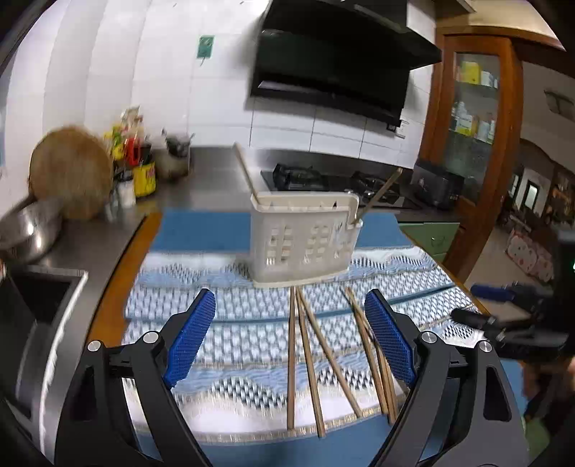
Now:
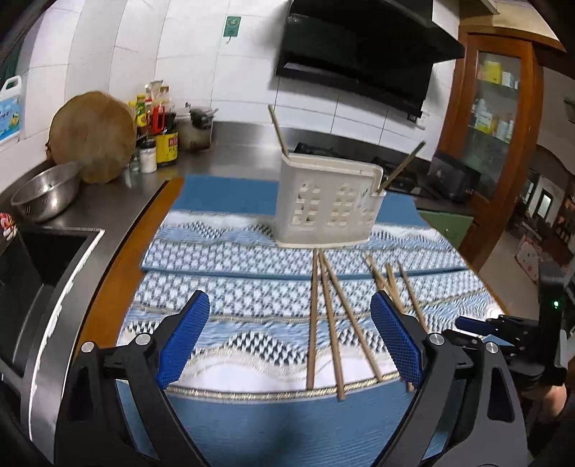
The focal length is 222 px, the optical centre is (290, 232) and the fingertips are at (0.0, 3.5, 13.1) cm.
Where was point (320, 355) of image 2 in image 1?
[299, 397]
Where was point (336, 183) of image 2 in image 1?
[308, 222]
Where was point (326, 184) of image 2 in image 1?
[298, 224]
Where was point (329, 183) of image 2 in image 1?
[300, 223]
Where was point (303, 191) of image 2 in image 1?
[275, 234]
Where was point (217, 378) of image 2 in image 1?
[204, 423]
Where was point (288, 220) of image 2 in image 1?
[262, 262]
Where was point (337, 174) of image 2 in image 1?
[308, 214]
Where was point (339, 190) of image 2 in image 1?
[312, 229]
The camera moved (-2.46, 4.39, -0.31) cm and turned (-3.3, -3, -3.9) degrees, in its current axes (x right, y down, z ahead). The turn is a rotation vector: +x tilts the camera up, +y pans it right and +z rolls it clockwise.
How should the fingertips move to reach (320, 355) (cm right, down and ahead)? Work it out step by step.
Same point in image 1: (299, 397)
Lens distortion: too large to triangulate
Depth by eye ≈ 22.3 cm
Right of the camera ≈ 3.5 cm
Down from the camera ≈ 14.0 cm
From the fingertips = (right, down, depth) − fingertips = (3.5, 14.0, 22.3) − (0.0, 3.5, 13.1) = (3.5, 10.5, 9.2) cm
If I closed now, would that point be between the fingertips? no
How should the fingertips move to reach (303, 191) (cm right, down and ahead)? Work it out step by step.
Same point in image 1: (275, 234)
Lens distortion: small
With the camera's turn undone = (275, 234) rotated by (3.3, 3, 3.9) degrees = (287, 221)
Shift in y = 221 − 191 = 30 px
Pixels from centre = 221 − 232 = -11 px
Depth = (focal length × move down − pixels from centre × move ahead) / shift = (222 × 4.39 − (-11) × (-0.31)) / 30 = (974.58 − 3.41) / 30 = 971.17 / 30 = 32.4 cm
Right of the camera = (x − centre x) × depth / focal length = (303 − 290) × 32.4 / 222 = 1.9 cm
Down from the camera = (y − centre y) × depth / focal length = (191 − 232) × 32.4 / 222 = -6.0 cm
From the fingertips = (right, down, depth) − fingertips = (1.9, -6.0, 32.4) − (0.0, 3.5, 13.1) = (1.9, -9.5, 19.3) cm
If I closed now, would that point be between the fingertips? no
